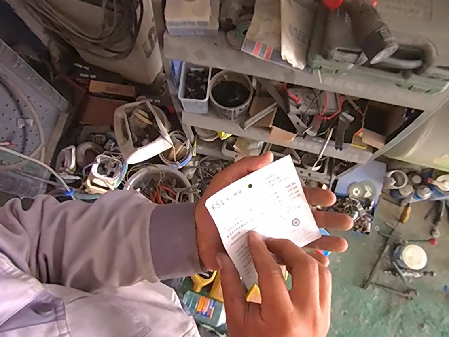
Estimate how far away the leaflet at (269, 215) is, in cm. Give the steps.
Edge pixels: (212, 195), (257, 284)
Real size ≈ 10.7 cm
Size in the image = √((257 - 212)² + (284 - 195)²) = 100 px
Focal length ≈ 280 px
Depth = focal length · real size / size in the image = 280 · 10.7 / 100 = 30.0 cm
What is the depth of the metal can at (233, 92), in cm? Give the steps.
Edge pixels: (230, 71), (231, 120)
Real size ≈ 18.2 cm
Size in the image = √((231 - 230)² + (120 - 71)²) = 49 px
Depth = focal length · real size / size in the image = 280 · 18.2 / 49 = 104.0 cm
